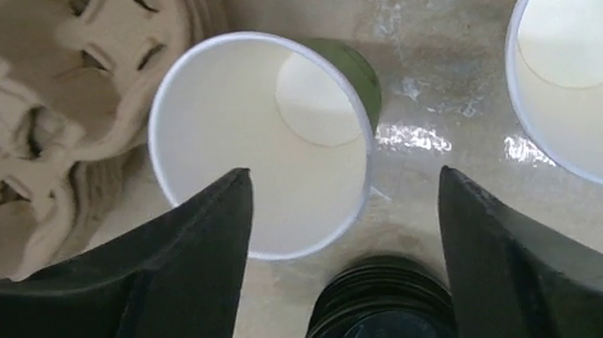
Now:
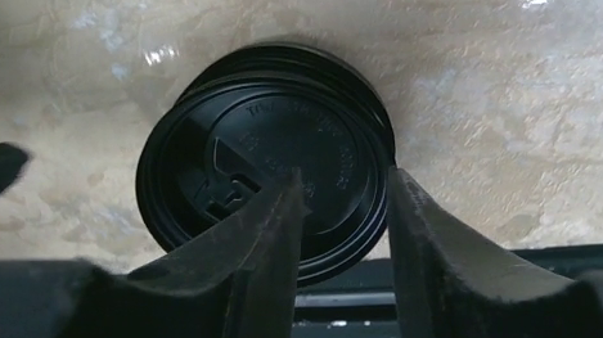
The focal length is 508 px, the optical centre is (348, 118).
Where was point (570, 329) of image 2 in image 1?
on the gripper
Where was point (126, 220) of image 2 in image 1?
hidden
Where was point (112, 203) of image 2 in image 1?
hidden
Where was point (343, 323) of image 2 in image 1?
out of view
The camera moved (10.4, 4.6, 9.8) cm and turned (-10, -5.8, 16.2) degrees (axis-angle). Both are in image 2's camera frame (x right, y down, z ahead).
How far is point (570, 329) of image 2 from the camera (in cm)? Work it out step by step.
In image 1: it moves with the camera, so can't triangulate
Estimated depth ≈ 3.3 cm
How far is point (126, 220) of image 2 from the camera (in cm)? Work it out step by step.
In image 1: hidden, so can't triangulate
Estimated depth ≈ 28.5 cm
